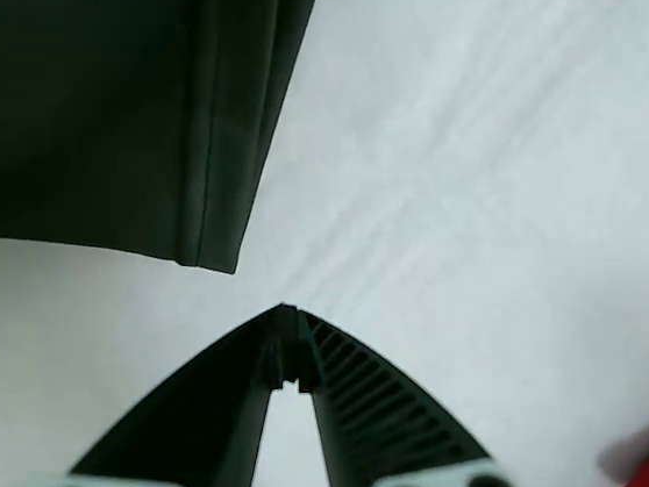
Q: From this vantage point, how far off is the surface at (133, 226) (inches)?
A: 6 inches
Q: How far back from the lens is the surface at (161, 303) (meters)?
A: 0.18 meters
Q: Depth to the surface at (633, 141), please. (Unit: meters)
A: 0.15 meters
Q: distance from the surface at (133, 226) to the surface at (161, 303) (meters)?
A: 0.04 meters
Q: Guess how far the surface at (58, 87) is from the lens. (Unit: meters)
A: 0.13 meters
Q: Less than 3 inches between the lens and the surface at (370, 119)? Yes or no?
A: no
